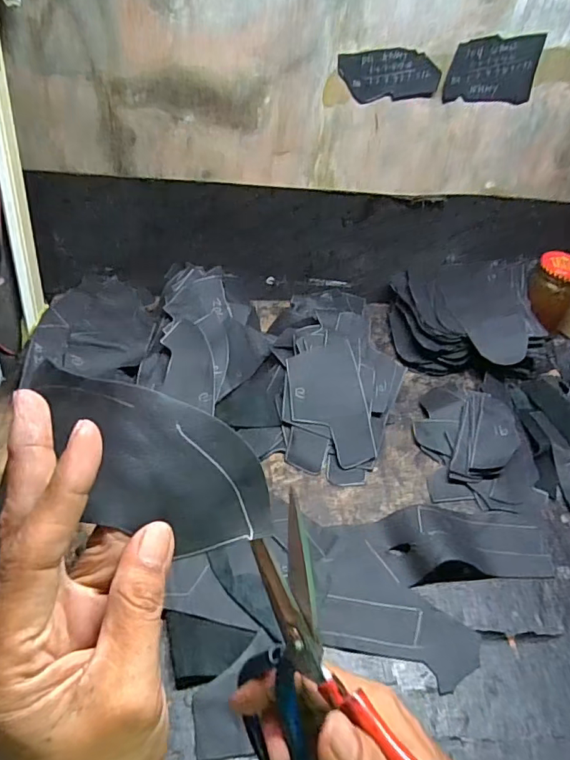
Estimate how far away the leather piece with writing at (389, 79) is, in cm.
58.7
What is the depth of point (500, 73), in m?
0.57
